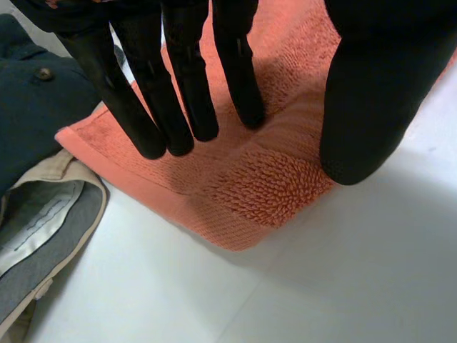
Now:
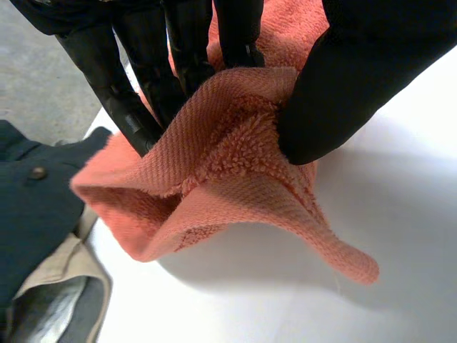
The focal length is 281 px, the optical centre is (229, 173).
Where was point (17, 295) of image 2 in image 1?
[14, 186]
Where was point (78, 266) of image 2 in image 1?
[77, 172]
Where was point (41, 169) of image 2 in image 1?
[49, 71]
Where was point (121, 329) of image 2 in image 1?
[115, 236]
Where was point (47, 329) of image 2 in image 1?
[39, 227]
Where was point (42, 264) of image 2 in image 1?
[41, 162]
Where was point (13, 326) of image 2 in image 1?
[5, 219]
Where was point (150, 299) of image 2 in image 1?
[149, 211]
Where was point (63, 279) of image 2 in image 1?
[62, 180]
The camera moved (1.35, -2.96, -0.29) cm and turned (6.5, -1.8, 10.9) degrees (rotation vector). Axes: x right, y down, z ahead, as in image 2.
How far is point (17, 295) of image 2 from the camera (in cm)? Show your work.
Match in image 1: (14, 186)
Lens distortion: small
Corrected for the turn = (14, 186) rotated by (-6.5, 1.8, -10.9) degrees = (33, 257)
Parallax in y = 257 - 295 = -38 px
Pixels from centre = 257 - 173 = 84 px
Depth = (focal length * move down - pixels from centre * move ahead) / parallax = (281 * (-2.96) - 84 * (-0.29)) / (-38) = (-831.76 - (-24.36)) / (-38) = -807.4 / (-38) = 21.2 cm
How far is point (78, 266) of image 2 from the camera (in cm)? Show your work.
Match in image 1: (77, 172)
Lens distortion: small
Corrected for the turn = (77, 172) rotated by (-6.5, 1.8, -10.9) degrees = (92, 231)
Parallax in y = 231 - 266 = -35 px
Pixels from centre = 231 - 173 = 58 px
Depth = (focal length * move down - pixels from centre * move ahead) / parallax = (281 * (-2.96) - 58 * (-0.29)) / (-35) = (-831.76 - (-16.82)) / (-35) = -814.94 / (-35) = 23.3 cm
